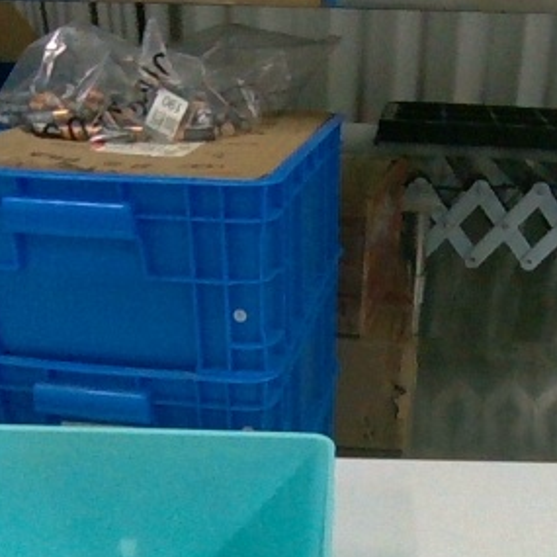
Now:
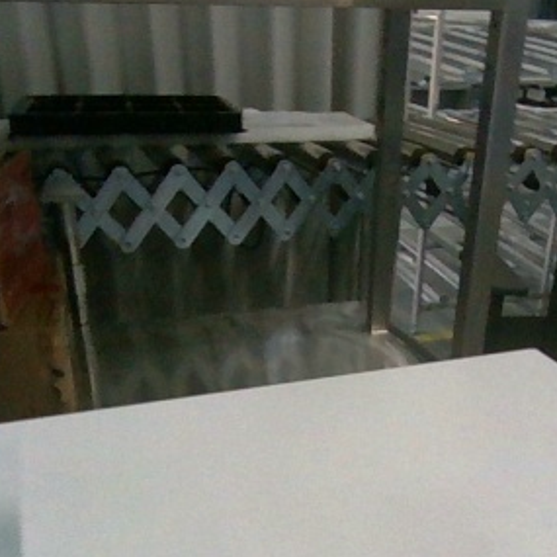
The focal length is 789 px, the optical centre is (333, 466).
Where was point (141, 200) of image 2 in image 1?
[495, 216]
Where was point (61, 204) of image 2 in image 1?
[418, 213]
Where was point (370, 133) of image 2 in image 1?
out of view
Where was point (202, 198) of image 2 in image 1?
out of view
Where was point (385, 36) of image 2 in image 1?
out of view
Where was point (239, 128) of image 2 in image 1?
out of view
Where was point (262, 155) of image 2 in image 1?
out of view
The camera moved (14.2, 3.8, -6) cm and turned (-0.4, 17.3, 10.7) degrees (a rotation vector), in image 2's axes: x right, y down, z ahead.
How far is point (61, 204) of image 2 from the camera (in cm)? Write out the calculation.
In image 1: (418, 213)
Lens distortion: small
With the camera's turn undone = (418, 213) rotated by (0.4, -17.3, -10.7) degrees = (128, 212)
Parallax in x = 128 − 61 = 67 px
Pixels from centre = 128 − 333 = -205 px
Depth = (focal length × move right − pixels from centre × move ahead) / parallax = (789 × 14.2 − (-205) × (-6)) / 67 = (11203.8 − 1230) / 67 = 9973.8 / 67 = 148.9 cm
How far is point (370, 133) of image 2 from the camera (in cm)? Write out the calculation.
In image 1: out of view, so can't triangulate
Depth ≈ 182.4 cm
